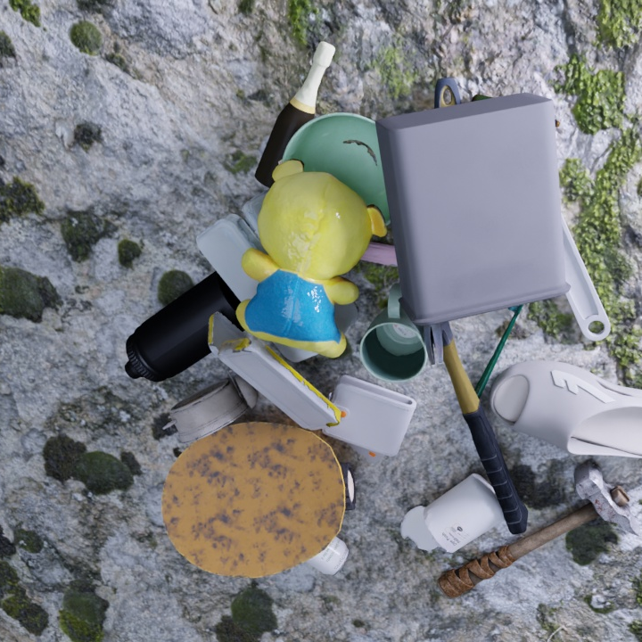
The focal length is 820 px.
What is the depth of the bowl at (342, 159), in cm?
98.5
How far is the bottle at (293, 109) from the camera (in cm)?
98.8
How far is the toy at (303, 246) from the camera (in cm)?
94.2
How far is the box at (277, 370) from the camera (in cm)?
105.0
